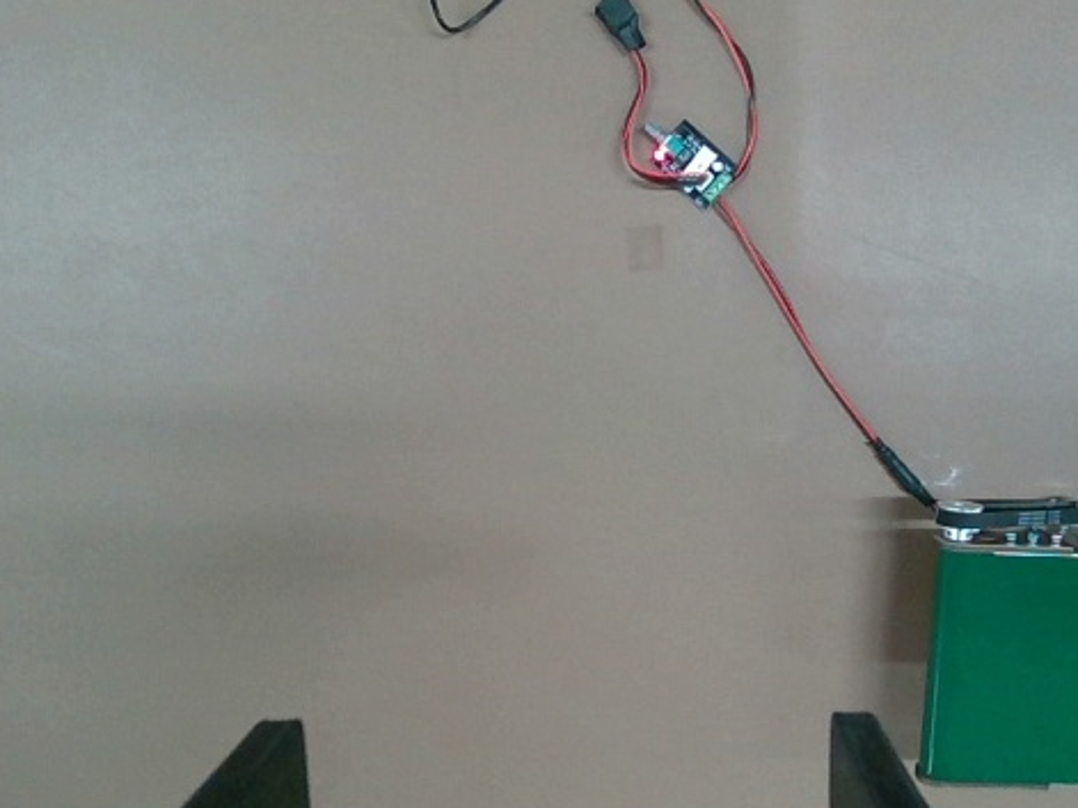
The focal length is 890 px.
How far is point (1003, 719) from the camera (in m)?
0.555
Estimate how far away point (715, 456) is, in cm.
60.2
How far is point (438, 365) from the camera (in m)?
0.590
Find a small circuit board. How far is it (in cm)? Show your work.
Pixel: (685, 152)
Opposite edges: (658, 133), (723, 190)
Apparent span = √((723 − 658)² + (190 − 133)²) = 86 px
True span ≈ 5.6 cm
Depth = focal length × true span / apparent span = 890 × 5.6 / 86 = 58.0 cm
